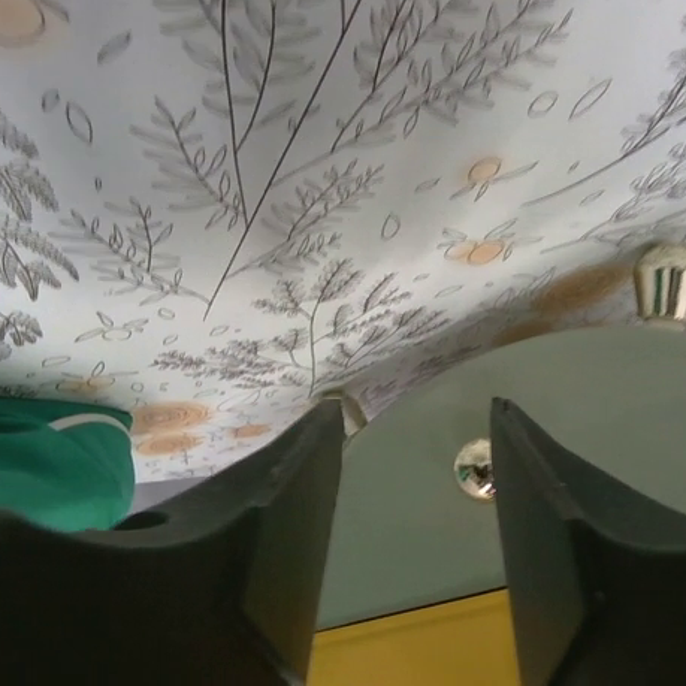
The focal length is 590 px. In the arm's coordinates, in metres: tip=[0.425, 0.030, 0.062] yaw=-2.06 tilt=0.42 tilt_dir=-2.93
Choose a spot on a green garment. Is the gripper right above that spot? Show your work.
Green garment: at (47, 461)
Where the gripper would land: (370, 252)
Gap right in the image ≈ -0.112 m
Gap up in the image ≈ -0.037 m
Image right, in the arm's axes = (cos(yaw), sin(yaw)) = (cos(-2.06), sin(-2.06)) = (-0.470, -0.883)
Image up, in the arm's axes = (-sin(yaw), cos(yaw)) = (0.883, -0.470)
Move = gap right · image right + gap up · image up = -0.112 · (-0.470, -0.883) + (-0.037) · (0.883, -0.470) = (0.020, 0.116) m
Target = tip + move = (0.425, 0.030) + (0.020, 0.116) = (0.445, 0.146) m
Distance to move = √(0.020² + 0.116²) = 0.118 m
Lined up (within 0.02 m)? 0.118 ≥ 0.02, so no
